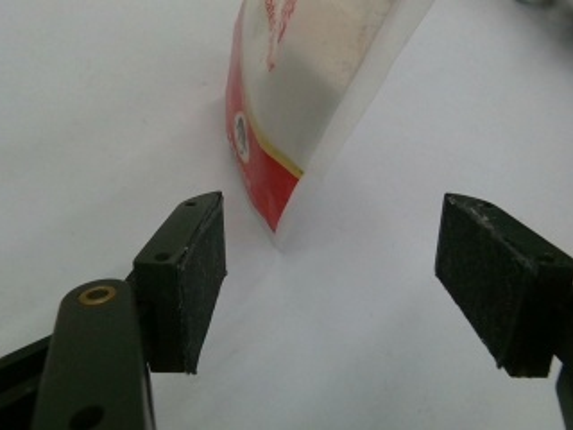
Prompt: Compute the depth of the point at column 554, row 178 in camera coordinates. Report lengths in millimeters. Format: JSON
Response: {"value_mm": 267}

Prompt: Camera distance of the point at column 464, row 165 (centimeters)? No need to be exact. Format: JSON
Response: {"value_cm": 25}

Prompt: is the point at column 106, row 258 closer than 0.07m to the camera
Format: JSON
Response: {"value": false}

